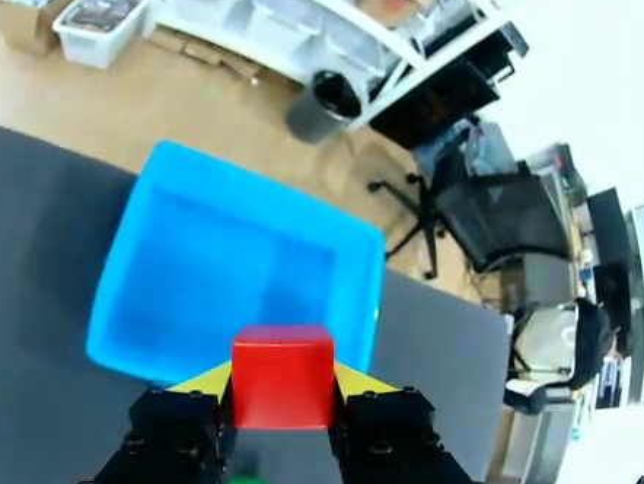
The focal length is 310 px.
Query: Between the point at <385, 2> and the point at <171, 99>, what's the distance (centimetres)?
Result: 91.0 centimetres
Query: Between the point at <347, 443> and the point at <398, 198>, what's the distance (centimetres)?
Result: 151.7 centimetres
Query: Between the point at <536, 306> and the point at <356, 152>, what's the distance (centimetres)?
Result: 143.8 centimetres
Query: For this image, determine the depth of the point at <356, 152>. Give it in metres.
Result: 1.527 metres
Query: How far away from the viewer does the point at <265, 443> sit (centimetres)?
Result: 25.8 centimetres
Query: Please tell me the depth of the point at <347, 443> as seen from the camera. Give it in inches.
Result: 3.3 inches
